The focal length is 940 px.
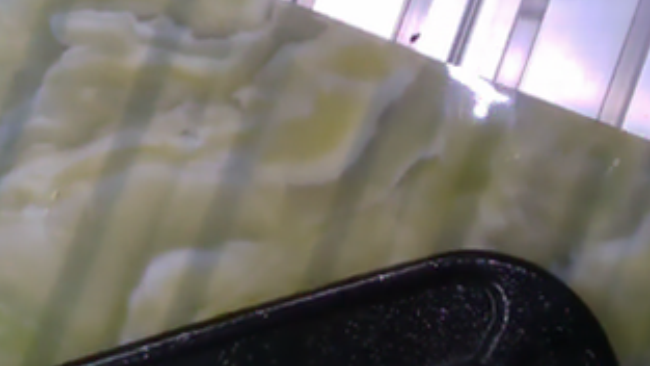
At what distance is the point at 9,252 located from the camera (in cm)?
33.4

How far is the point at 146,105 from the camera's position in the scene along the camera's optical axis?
339 millimetres

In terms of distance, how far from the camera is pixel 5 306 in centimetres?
33.1

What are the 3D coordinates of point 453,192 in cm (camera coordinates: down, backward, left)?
(0.3, -32.9, -4.5)

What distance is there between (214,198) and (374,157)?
0.06 metres

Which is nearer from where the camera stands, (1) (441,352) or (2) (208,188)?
(1) (441,352)

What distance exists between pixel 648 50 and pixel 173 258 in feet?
0.61

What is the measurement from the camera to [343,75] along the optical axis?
1.106ft

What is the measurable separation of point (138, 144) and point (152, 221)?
0.03 meters

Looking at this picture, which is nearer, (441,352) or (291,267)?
(441,352)

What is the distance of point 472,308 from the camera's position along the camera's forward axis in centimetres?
30.9

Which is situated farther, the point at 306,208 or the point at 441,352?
the point at 306,208

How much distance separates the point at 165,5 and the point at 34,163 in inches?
2.83

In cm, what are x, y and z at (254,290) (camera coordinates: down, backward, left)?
(3.7, -32.7, 2.5)

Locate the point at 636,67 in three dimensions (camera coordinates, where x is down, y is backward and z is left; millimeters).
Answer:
(-42, -334, -112)

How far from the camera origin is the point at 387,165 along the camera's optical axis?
33.2 centimetres

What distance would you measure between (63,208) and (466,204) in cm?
14.0

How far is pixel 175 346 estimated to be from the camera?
0.31 m

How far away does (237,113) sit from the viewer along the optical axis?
33.7cm

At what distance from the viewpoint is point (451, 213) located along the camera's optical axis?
0.33 m

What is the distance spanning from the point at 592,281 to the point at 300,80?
12.6 cm
